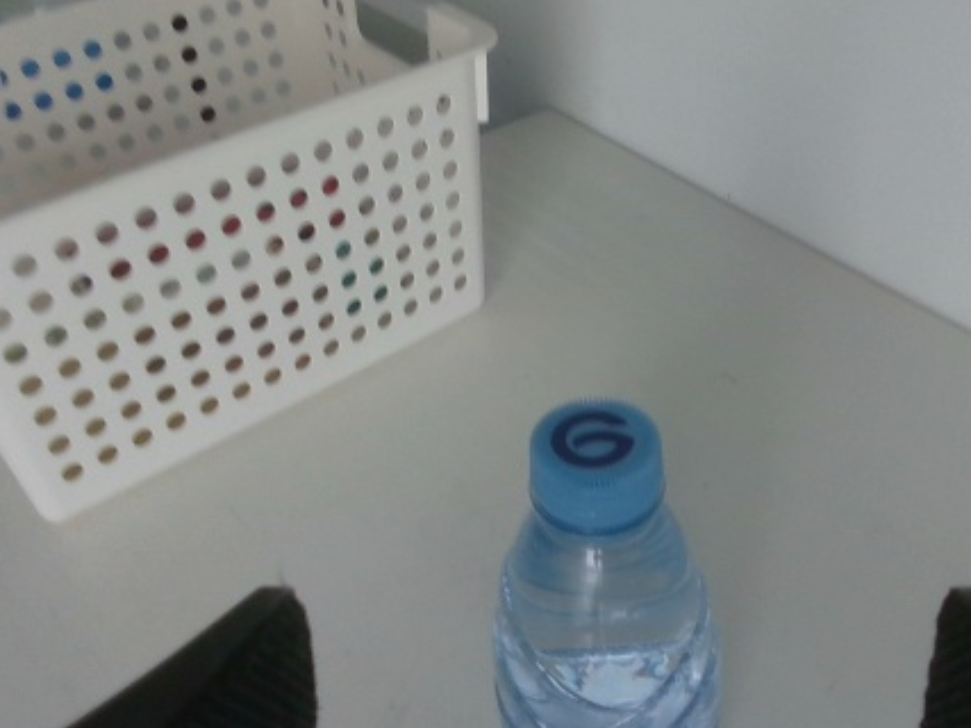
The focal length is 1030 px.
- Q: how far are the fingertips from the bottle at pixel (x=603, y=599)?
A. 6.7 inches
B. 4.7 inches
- B.
